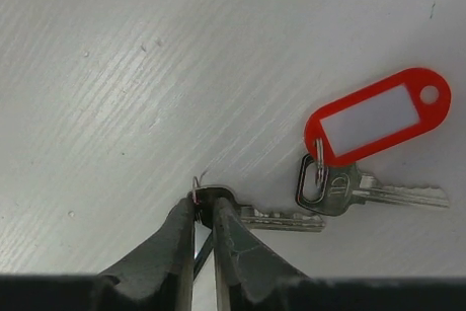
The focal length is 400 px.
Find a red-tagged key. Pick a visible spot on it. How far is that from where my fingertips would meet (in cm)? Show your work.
Where the fingertips would meet: pixel (203, 205), depth ≈ 14.9 cm
Red-tagged key: pixel (405, 105), depth ≈ 13.1 cm
Forward = object depth - fingertip depth = 13.1 - 14.9 = -1.8 cm
Right of the fingertips ≈ 6.7 cm
Down from the fingertips ≈ -3.5 cm
Total distance = √(forward² + right² + down²) = √((-1.8)² + 6.7² + (-3.5)²) = 7.8 cm
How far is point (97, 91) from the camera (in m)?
0.153
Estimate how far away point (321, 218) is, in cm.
14.8
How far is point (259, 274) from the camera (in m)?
0.078
